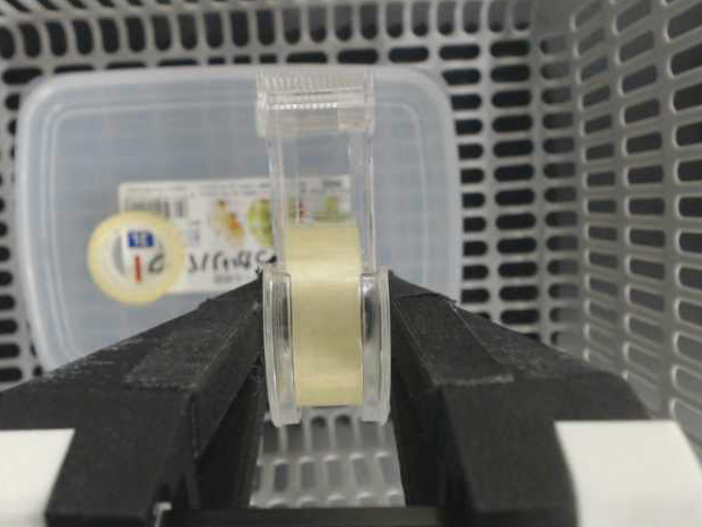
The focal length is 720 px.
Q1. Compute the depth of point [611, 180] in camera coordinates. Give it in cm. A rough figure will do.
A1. 38 centimeters

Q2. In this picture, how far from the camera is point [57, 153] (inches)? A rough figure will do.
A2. 13 inches

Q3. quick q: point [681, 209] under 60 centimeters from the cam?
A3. yes

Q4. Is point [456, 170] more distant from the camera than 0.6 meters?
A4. no

